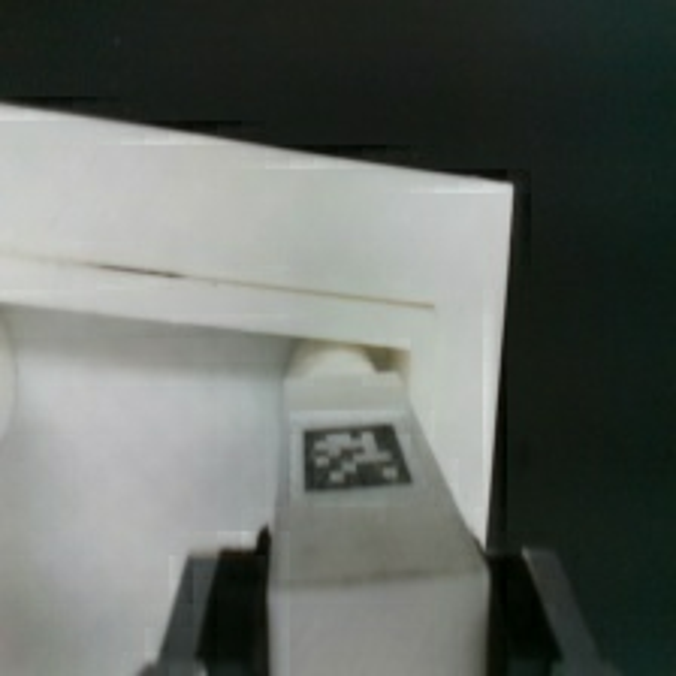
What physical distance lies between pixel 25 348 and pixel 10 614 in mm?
53

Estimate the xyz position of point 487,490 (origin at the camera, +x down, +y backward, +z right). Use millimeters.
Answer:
(27, -143, 43)

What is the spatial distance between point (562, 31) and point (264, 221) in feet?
0.35

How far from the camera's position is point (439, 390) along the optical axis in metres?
0.14

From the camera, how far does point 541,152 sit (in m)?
0.16

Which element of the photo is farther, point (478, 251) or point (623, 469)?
point (623, 469)

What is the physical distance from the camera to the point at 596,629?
18.7cm

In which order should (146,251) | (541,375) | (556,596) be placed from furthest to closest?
(541,375)
(146,251)
(556,596)

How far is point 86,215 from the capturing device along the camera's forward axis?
0.12 meters

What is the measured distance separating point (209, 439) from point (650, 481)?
16.3cm

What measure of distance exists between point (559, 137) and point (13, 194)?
0.531ft

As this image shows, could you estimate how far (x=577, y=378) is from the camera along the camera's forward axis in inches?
6.81

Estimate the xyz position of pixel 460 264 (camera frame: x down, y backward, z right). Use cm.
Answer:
(-1.1, -13.2, 3.3)

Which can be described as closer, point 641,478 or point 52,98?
point 52,98

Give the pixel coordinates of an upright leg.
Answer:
(363, 454)

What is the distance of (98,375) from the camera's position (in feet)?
0.50

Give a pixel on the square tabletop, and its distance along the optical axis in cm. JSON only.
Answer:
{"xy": [242, 227], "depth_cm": 12.5}

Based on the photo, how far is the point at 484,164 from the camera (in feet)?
0.52

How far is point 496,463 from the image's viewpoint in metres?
0.17
